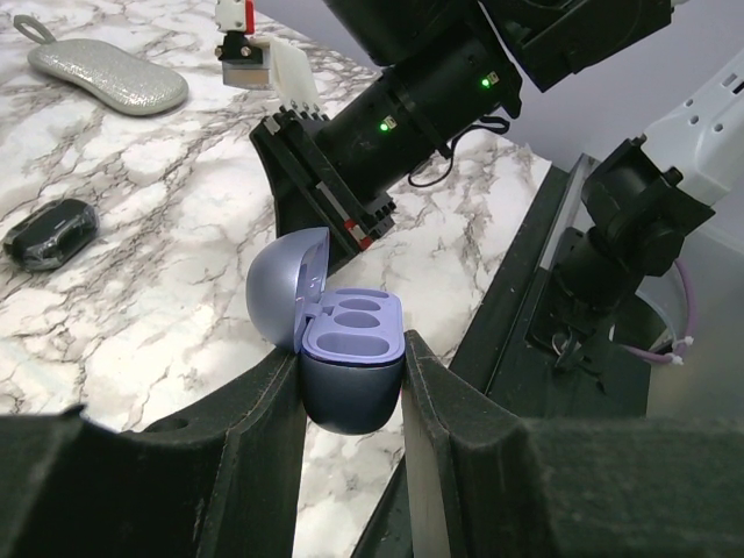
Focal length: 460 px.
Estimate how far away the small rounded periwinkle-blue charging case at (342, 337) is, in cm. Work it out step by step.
Physical size ≈ 5.5 cm
Opposite edges: (282, 237), (389, 416)
Size in pixels = √((389 − 282)² + (416 − 237)²) = 209 px
Depth = focal length × physical size ÷ size in pixels = 460 × 5.5 ÷ 209 = 12.1 cm
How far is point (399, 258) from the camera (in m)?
0.424
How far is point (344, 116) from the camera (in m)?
0.270
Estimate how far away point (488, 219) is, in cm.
50.6
